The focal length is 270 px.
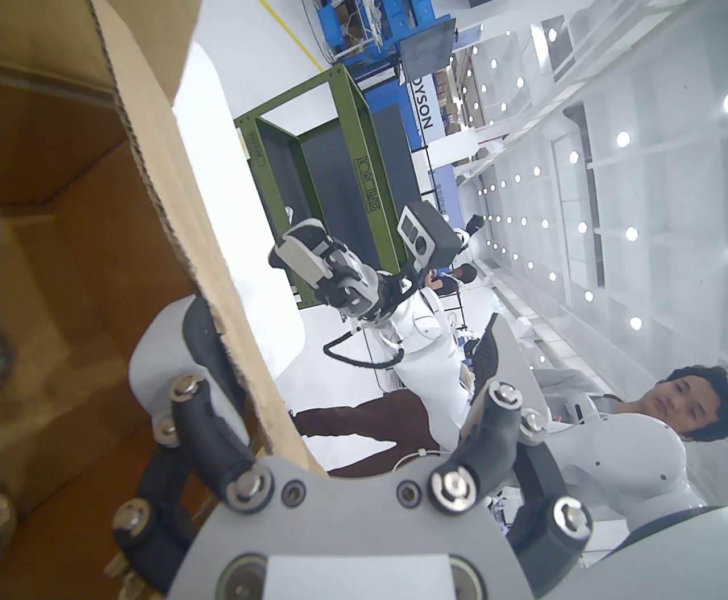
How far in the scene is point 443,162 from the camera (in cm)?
556.3

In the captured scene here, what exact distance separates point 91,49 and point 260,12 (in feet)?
10.177

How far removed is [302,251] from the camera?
0.237 m

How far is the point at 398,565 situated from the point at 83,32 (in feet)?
0.784

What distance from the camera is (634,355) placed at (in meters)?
4.094

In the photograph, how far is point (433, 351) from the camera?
0.415m

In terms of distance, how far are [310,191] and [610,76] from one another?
16.302 feet

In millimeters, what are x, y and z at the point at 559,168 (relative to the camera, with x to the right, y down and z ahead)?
(3793, -2484, 4811)

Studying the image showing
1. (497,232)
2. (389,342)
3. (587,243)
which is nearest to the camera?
(389,342)

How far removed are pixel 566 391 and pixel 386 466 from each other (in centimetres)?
63.9

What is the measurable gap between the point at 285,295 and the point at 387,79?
5.065 metres

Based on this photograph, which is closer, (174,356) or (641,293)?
(174,356)

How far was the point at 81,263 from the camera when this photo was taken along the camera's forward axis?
19.7cm

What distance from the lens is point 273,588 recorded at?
0.044 metres

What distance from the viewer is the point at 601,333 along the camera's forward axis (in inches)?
186.86

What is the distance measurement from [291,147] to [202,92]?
76.8 centimetres

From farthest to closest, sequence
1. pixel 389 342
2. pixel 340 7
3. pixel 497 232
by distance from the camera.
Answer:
pixel 497 232 → pixel 340 7 → pixel 389 342

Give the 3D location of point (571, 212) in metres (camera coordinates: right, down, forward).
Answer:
(4.011, -1.669, 4.819)

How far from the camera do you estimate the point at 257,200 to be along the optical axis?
531 mm

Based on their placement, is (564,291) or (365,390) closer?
(365,390)

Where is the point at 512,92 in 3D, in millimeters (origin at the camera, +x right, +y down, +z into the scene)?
(3026, -4033, 4934)

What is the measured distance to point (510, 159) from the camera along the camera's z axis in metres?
6.069

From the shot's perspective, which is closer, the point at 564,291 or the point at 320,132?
the point at 320,132
